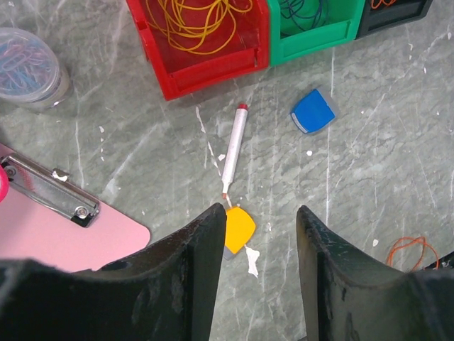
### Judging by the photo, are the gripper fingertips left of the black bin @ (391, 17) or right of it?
left

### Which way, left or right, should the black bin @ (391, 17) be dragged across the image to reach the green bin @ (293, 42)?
left

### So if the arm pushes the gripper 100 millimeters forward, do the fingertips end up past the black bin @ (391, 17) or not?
Nope

